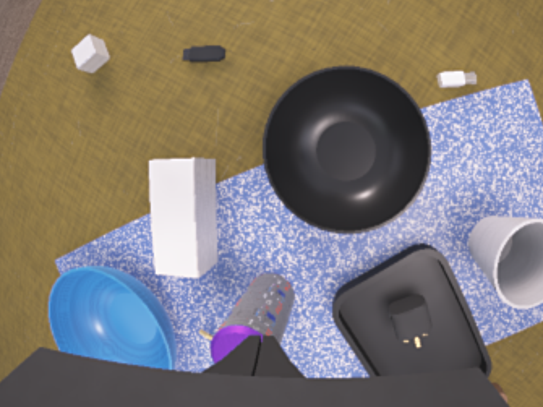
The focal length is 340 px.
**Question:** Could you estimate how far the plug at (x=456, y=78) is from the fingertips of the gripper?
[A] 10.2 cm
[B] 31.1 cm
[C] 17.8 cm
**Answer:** B

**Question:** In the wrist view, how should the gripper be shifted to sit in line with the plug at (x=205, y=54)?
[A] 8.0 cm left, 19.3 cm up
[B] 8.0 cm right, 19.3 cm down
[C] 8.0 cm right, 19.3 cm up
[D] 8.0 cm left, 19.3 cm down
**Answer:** A

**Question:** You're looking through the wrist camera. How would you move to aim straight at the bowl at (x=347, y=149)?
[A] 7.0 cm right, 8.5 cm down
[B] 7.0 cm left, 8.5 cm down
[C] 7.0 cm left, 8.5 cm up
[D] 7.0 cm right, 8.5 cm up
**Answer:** D

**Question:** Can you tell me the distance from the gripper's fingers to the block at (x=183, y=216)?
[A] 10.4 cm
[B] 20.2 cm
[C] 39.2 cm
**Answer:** B

